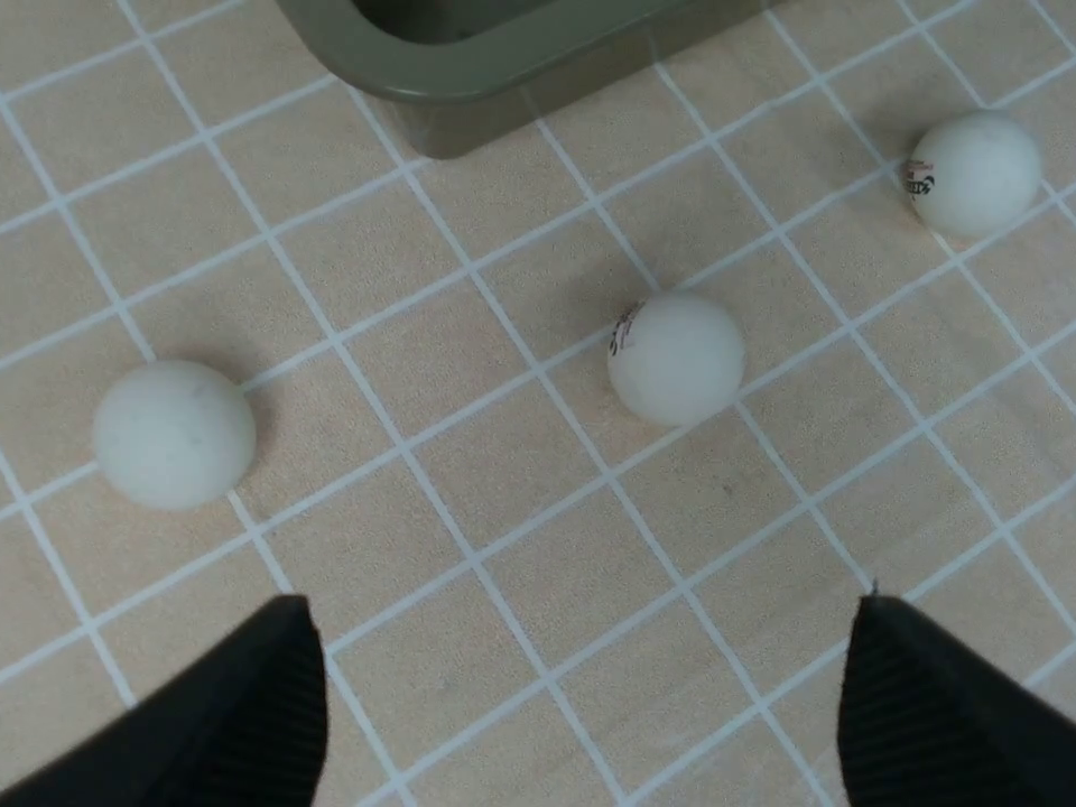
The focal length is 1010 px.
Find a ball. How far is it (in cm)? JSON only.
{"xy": [174, 427], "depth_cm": 25.3}
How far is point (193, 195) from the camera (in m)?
0.31
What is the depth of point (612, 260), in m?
0.32
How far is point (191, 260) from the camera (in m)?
0.30
